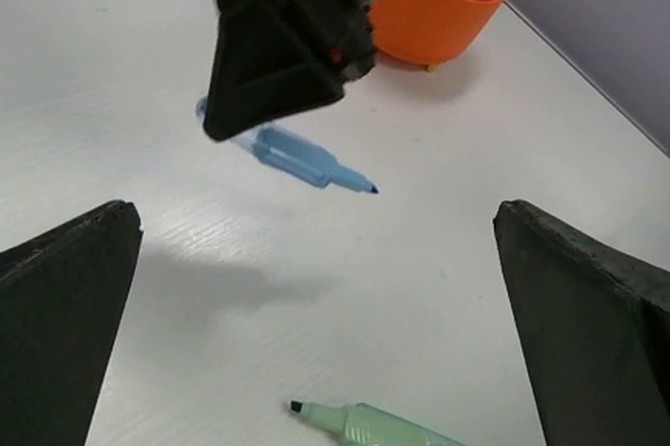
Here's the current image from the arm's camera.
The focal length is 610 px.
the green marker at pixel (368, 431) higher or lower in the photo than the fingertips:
Lower.
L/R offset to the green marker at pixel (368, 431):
2.2 cm to the right.
